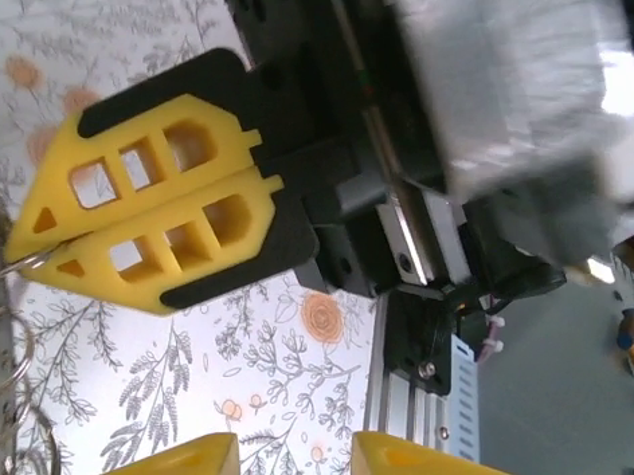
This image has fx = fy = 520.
Range to the point at [394, 269]? Roughly 0.154 metres
For the point at [102, 428] and the point at [544, 329], which is farther from the camera? The point at [544, 329]
Say how far the point at [137, 109] is from the point at [544, 329]. Roughly 0.599 metres
Quick one: depth of the point at [579, 310]? Roughly 0.701 metres
The point at [93, 293] — depth? Roughly 0.118 metres
